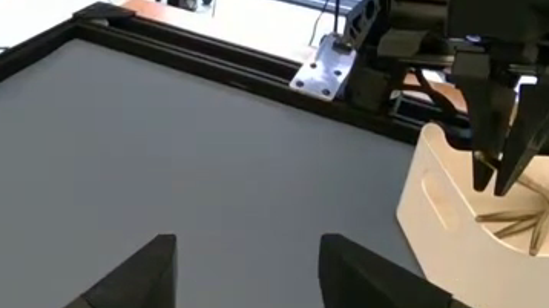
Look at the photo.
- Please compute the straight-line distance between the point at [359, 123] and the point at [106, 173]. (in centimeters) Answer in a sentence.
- The distance from the point at [359, 123] to the point at [106, 173] is 27.4 centimeters.
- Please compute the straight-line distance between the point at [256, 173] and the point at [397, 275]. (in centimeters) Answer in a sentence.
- The distance from the point at [256, 173] to the point at [397, 275] is 36.5 centimeters.
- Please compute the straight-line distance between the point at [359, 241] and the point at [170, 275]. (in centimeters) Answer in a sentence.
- The distance from the point at [359, 241] to the point at [170, 275] is 33.2 centimeters.
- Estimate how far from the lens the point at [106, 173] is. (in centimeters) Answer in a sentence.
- The point at [106, 173] sits 40.9 centimeters from the camera.
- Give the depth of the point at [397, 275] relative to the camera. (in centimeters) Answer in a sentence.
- Seen from the camera, the point at [397, 275] lies at a depth of 8.7 centimeters.
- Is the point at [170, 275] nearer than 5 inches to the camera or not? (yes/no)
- Yes.
